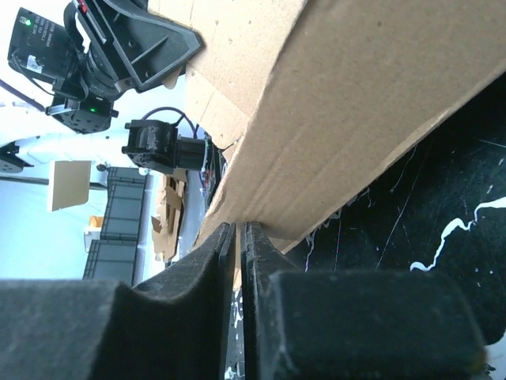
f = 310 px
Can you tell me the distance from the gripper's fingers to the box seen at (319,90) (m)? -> 0.077
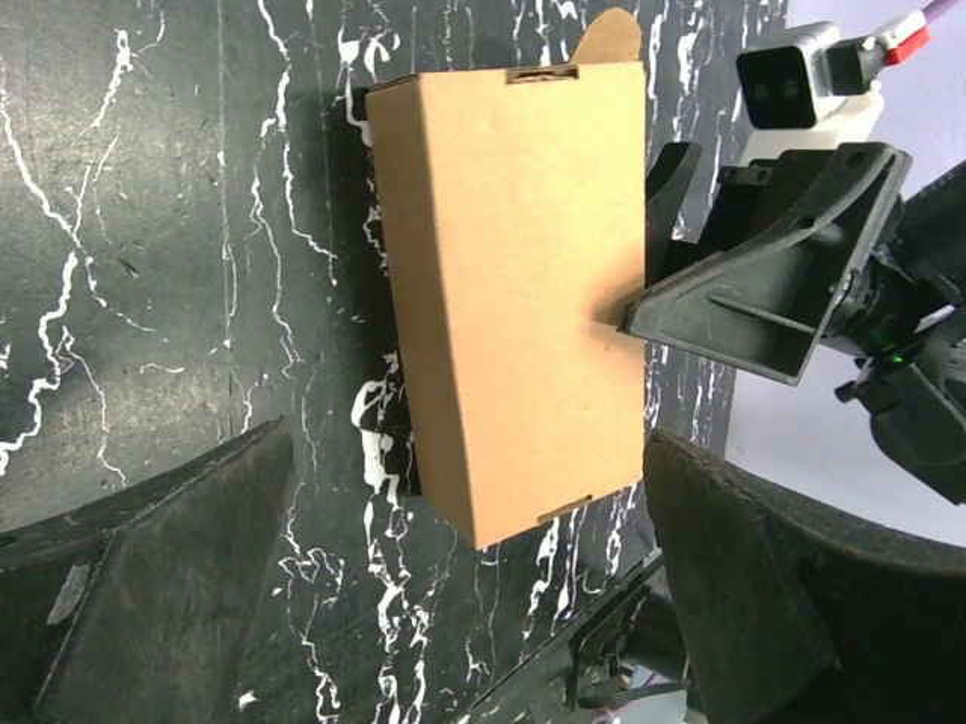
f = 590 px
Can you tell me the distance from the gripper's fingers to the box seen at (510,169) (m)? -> 0.105
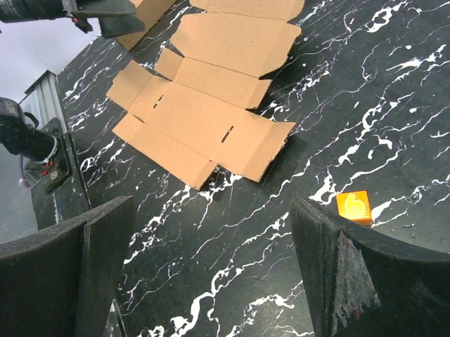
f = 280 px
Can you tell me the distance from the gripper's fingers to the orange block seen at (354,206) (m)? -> 0.178
